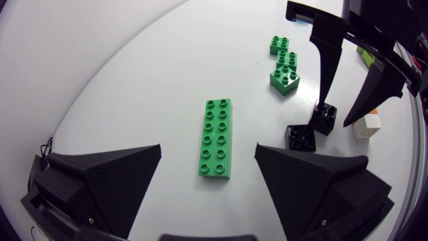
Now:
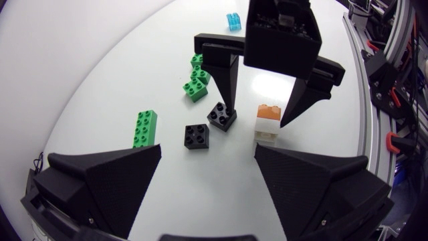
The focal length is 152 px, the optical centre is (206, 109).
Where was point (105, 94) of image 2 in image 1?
[142, 74]
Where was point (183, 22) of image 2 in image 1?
[237, 6]
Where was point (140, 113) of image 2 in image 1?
[210, 102]
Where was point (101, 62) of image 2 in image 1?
[134, 41]
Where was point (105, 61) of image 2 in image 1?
[138, 40]
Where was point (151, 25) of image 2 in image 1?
[195, 6]
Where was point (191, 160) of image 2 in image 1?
hidden
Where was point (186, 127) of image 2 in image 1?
[290, 127]
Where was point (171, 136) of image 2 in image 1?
[259, 138]
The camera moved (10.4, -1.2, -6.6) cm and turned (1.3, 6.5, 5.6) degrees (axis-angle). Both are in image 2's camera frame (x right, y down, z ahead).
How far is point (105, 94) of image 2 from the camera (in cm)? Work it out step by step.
In image 1: (142, 74)
Lens distortion: too large to triangulate
Depth by eye ≈ 37.1 cm
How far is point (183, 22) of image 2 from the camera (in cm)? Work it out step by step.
In image 1: (237, 6)
Lens distortion: too large to triangulate
Depth by eye ≈ 47.8 cm
